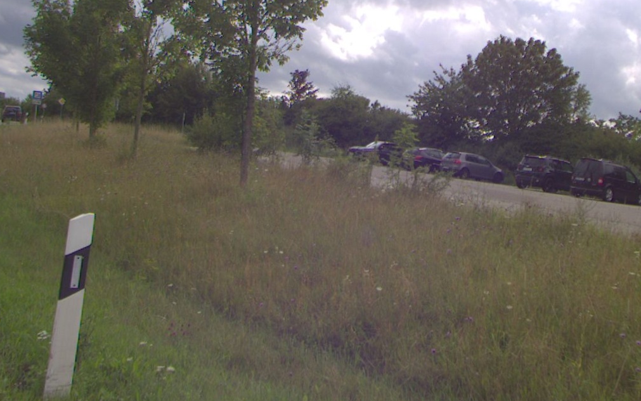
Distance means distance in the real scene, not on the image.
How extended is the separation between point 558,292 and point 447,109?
135 ft

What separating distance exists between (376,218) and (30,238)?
500cm

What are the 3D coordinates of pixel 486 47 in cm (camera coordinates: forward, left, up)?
(4420, -1215, 1073)

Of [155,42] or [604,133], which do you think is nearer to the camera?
[155,42]

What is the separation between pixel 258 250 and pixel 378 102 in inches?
1944

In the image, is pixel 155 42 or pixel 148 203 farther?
pixel 155 42

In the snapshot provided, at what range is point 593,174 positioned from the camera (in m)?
26.6

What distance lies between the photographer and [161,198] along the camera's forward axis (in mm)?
10507

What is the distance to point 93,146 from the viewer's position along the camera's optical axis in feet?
69.1

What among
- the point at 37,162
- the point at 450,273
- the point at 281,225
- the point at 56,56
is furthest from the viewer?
the point at 56,56

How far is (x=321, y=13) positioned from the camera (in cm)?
1306

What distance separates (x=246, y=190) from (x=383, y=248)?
4.69m

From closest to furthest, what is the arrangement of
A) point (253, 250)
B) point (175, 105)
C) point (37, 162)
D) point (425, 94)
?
point (253, 250) < point (37, 162) < point (425, 94) < point (175, 105)

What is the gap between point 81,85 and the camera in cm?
2247

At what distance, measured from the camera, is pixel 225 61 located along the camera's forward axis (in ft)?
40.4

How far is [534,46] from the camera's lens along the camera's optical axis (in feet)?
137

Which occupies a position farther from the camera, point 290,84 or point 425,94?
point 290,84

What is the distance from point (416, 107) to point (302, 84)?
2443 centimetres

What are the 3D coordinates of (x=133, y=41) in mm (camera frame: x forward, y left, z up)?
(18285, 5320, 4408)

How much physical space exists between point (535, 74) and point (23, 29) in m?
31.0

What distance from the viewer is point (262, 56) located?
39.4 ft

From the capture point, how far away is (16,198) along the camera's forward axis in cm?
1163

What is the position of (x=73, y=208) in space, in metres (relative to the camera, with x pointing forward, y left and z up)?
(10.54, 3.94, -0.10)
